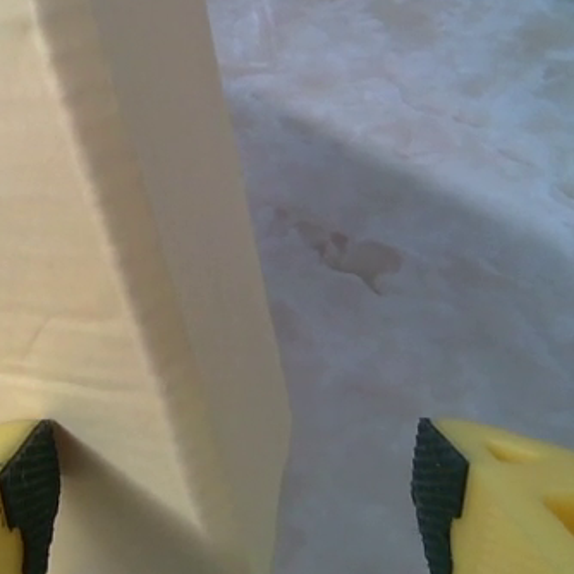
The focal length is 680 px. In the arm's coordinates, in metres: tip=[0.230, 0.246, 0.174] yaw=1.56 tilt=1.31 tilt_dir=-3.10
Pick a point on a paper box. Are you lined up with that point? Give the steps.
Paper box: pixel (18, 148)
Where the gripper would land if it went straight down: (238, 453)
Error right in the picture ≈ -0.014 m
Error up in the picture ≈ 0.010 m
Picture right, in the arm's axes = (cos(yaw), sin(yaw)) = (cos(1.56), sin(1.56)) = (0.011, 1.000)
Picture up, in the arm's axes = (-sin(yaw), cos(yaw)) = (-1.000, 0.011)
Move = error right * picture right + error up * picture up = -0.014 * (0.011, 1.000) + 0.010 * (-1.000, 0.011) = (-0.010, -0.014) m
Target = tip + move = (0.230, 0.246) + (-0.010, -0.014) = (0.220, 0.232) m
Distance to move = sqrt((-0.010)^2 + (-0.014)^2) = 0.017 m
Lined up (within 0.02 m)? 0.017 < 0.02, so yes
